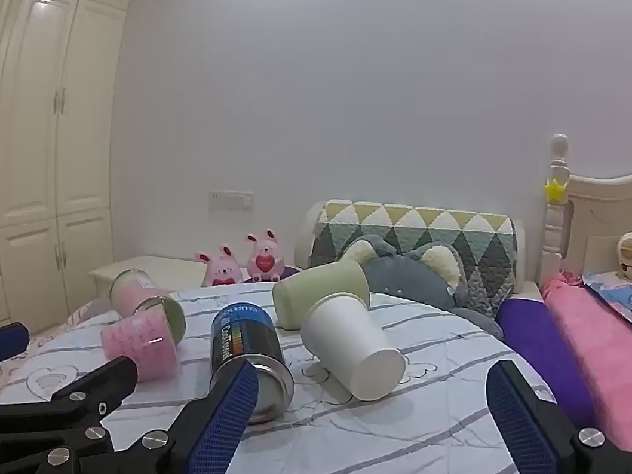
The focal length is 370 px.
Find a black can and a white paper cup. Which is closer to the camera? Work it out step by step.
Black can: pixel (242, 330), depth ≈ 28.1 cm
White paper cup: pixel (338, 330), depth ≈ 31.0 cm
Comparison: 28.1 < 31.0
Closer to the camera: black can
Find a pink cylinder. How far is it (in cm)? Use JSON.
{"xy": [143, 339], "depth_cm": 27.2}
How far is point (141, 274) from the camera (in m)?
0.393
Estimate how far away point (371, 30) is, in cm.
118.0
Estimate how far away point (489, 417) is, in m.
0.270
